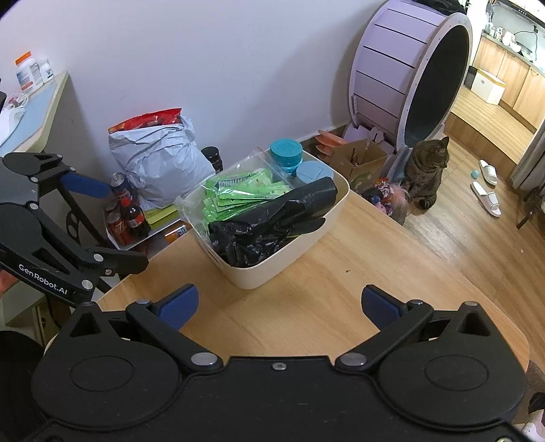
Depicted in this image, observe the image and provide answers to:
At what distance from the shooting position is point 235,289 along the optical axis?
0.31 metres

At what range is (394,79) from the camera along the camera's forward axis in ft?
2.47

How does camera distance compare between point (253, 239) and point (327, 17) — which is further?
point (327, 17)

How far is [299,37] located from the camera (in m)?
0.75

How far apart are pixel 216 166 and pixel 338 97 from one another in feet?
2.38

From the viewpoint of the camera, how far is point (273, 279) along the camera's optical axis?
320 millimetres

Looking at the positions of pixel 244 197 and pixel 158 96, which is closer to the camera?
pixel 244 197

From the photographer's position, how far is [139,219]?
0.71m

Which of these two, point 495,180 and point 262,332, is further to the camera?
point 495,180

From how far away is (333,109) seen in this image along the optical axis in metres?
1.19

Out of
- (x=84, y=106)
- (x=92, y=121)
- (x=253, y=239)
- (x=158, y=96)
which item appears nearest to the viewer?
(x=253, y=239)

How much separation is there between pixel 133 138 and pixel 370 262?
2.101 feet

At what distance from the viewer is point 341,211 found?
0.39 m

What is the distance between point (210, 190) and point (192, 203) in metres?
0.04

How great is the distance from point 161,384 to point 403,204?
3.275ft

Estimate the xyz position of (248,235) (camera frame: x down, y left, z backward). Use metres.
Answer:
(0.010, 0.031, -0.254)

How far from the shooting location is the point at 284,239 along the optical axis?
0.899 ft

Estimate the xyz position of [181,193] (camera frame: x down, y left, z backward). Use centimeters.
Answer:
(-9.8, 30.1, -73.6)

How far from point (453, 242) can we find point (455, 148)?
3.005 feet

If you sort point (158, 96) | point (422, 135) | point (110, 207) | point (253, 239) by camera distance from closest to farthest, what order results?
point (253, 239)
point (158, 96)
point (110, 207)
point (422, 135)

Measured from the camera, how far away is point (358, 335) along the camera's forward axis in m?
0.28

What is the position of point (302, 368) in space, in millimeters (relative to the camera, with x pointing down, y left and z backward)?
(35, -6, -55)

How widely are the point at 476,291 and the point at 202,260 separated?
426mm
